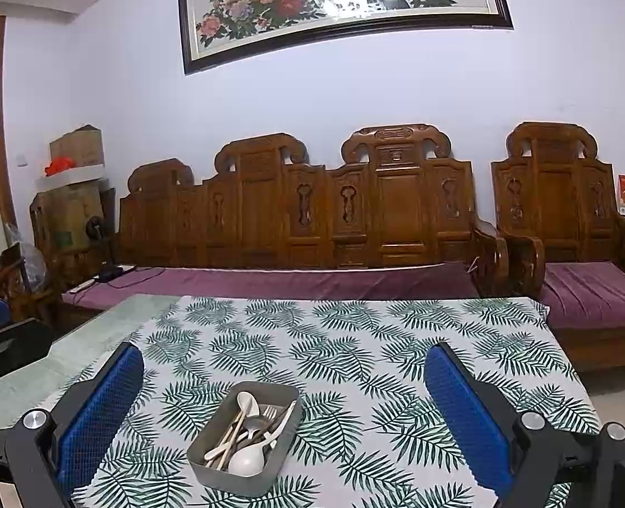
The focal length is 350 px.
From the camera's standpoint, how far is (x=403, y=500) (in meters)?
0.361

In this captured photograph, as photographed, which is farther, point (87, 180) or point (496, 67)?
point (87, 180)

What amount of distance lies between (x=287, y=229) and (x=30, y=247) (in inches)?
63.23

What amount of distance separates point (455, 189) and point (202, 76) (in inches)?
58.97

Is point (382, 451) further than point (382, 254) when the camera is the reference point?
No

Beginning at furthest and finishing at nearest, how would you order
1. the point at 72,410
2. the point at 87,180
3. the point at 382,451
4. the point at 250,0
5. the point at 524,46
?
the point at 87,180 → the point at 250,0 → the point at 524,46 → the point at 382,451 → the point at 72,410

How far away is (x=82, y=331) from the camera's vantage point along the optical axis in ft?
3.001

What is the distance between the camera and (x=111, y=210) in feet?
6.919

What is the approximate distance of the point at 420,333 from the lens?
780 millimetres

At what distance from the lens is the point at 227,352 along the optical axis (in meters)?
0.783

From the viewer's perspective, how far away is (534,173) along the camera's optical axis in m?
1.346

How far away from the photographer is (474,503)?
0.327 meters

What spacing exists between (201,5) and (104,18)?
0.949 meters

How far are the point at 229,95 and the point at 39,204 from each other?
1.413 m

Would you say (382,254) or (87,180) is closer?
(382,254)

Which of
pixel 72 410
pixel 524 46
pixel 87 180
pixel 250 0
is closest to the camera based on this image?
pixel 72 410

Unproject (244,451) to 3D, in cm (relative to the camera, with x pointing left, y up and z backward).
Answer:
(9.3, -28.8, -43.9)

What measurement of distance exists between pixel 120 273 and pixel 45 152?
117.6cm

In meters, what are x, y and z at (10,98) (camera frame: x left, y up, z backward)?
(2.077, 1.097, -1.525)

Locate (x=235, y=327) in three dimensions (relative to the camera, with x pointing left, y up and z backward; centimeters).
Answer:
(20.4, -19.8, -89.9)

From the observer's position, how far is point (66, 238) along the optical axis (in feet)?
5.754

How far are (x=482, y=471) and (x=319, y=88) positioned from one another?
1.753 metres

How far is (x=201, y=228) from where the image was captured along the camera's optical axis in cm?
187.2
